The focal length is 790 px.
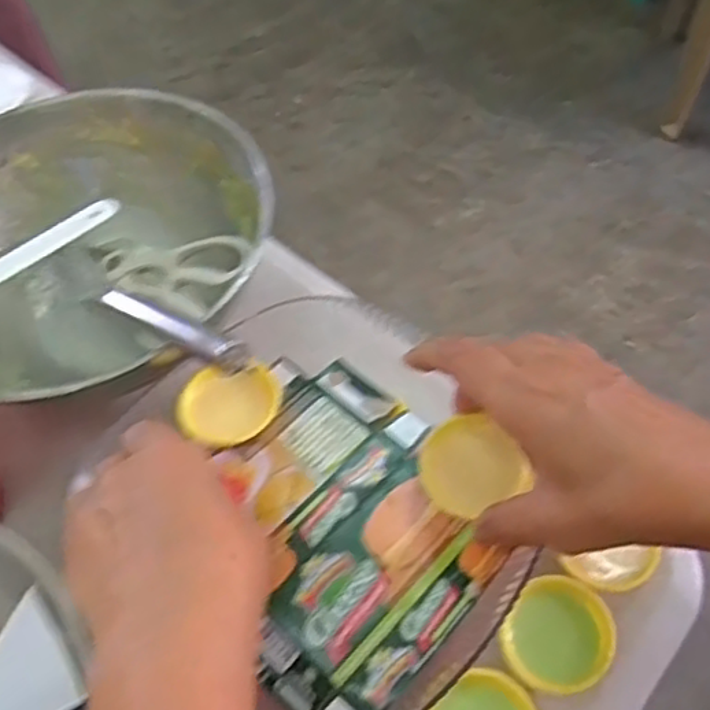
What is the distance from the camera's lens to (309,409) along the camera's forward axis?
19.34 inches

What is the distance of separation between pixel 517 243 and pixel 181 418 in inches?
50.50

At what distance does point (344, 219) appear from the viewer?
151.3cm

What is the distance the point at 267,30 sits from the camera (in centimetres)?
201.5

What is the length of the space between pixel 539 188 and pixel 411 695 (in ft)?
4.812

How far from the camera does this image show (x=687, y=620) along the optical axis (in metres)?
0.423

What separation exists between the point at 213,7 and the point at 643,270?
129.8cm

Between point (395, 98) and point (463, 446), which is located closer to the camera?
point (463, 446)

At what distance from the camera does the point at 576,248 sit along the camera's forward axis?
1.613 metres

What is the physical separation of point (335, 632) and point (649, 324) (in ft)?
3.794

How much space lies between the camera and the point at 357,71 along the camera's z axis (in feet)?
6.540

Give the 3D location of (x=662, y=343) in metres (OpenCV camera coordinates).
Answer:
(0.573, -0.022, 1.426)

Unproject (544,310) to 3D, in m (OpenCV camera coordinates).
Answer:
(0.352, -0.083, 1.436)

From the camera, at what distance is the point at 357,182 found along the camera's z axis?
166.5 centimetres

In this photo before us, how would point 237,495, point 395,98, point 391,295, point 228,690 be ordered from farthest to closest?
point 395,98 → point 391,295 → point 237,495 → point 228,690

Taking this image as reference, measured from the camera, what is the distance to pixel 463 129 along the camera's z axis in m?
1.800

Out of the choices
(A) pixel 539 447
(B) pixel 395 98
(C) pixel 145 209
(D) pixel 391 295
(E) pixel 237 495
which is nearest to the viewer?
(A) pixel 539 447

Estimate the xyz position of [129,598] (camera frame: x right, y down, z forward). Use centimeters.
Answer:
(-8.3, 9.0, 31.5)

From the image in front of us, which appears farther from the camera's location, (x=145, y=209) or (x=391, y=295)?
(x=391, y=295)

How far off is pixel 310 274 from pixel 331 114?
52.41 inches

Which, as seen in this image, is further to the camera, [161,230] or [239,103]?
[239,103]

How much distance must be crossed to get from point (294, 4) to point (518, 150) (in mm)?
724

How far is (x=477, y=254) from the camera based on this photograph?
1545 millimetres
